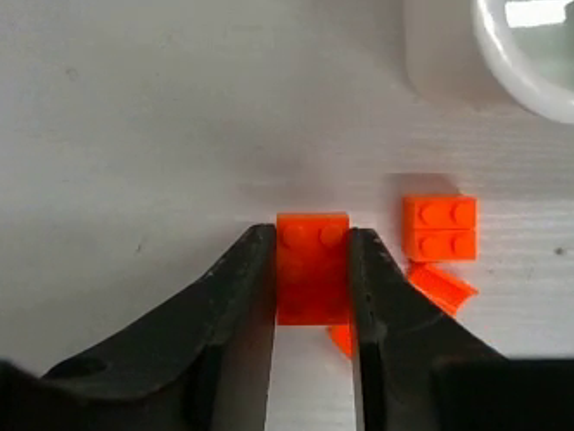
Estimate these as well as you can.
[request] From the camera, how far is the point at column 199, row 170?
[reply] 0.171m
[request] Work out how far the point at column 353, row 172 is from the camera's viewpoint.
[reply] 0.173m
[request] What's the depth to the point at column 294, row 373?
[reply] 0.177m
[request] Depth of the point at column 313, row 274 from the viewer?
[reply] 0.149m
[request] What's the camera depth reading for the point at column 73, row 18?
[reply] 0.167m
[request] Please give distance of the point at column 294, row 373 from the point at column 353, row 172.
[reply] 0.054m
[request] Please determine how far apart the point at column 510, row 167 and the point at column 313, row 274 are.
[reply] 0.065m
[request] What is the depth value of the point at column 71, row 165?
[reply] 0.170m
